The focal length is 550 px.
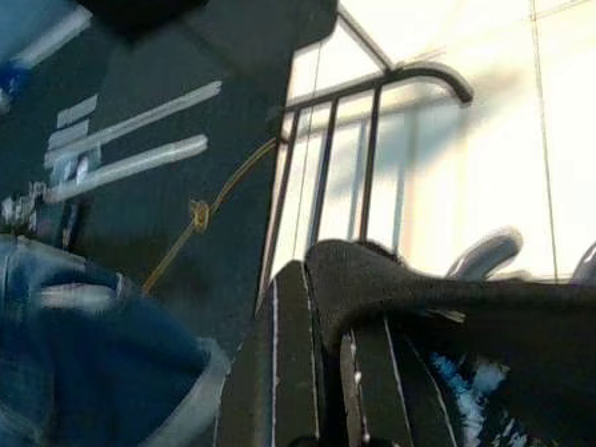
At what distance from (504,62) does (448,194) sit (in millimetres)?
317

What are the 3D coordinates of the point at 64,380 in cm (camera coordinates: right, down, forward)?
(-16.8, 11.3, 38.7)

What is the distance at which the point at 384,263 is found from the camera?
86 mm

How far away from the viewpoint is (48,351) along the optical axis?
375 millimetres

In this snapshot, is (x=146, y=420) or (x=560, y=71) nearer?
(x=146, y=420)

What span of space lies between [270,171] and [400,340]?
51.71 inches

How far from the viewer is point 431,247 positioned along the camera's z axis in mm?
1033

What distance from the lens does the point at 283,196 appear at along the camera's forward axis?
1318 millimetres

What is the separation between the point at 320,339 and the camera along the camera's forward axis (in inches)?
2.90

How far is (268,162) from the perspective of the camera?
1.391 meters

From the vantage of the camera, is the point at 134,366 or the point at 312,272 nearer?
the point at 312,272

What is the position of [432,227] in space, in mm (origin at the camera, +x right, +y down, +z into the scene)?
(258, 7, 1050)

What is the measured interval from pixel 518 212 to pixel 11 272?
84.0 centimetres

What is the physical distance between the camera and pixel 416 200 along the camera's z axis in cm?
109.9

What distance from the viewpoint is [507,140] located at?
1.040 metres

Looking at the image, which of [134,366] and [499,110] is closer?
[134,366]

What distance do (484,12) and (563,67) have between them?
10.39 inches
